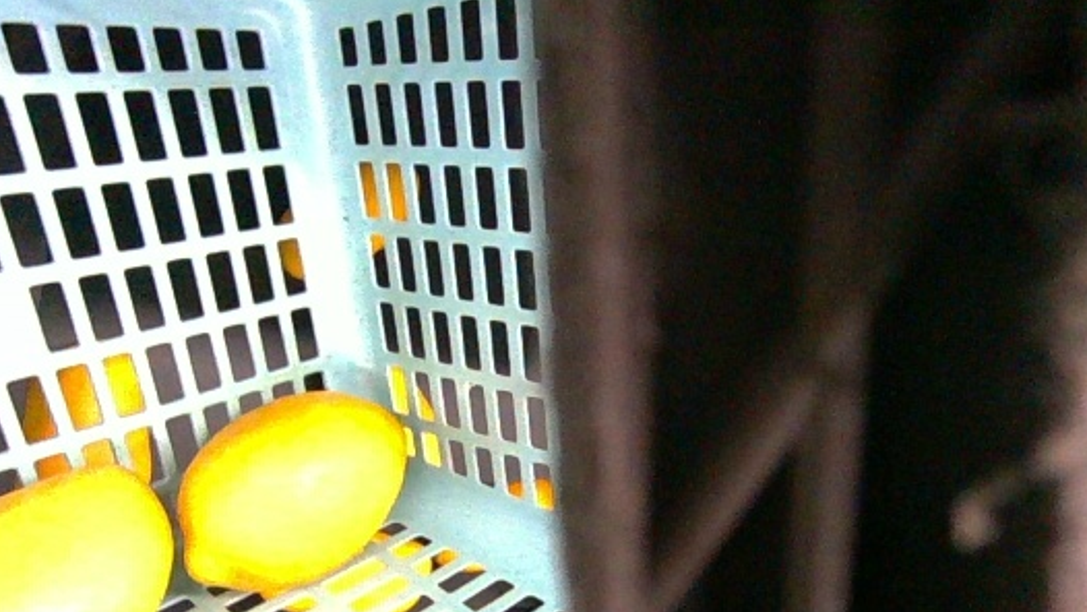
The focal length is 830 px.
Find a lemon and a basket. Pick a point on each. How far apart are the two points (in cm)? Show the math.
Lemon: at (288, 493), depth ≈ 28.3 cm
Basket: at (228, 96), depth ≈ 28.3 cm
Gap across the image ≈ 13.9 cm
Depth gap = 28.3 - 28.3 = 0.0 cm
Straight-line distance = √(gap across the image² + depth gap²) = √(13.9² + 0.0²) = 13.9 cm
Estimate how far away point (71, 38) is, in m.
0.239
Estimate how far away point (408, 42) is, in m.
0.275
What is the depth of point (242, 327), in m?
0.305
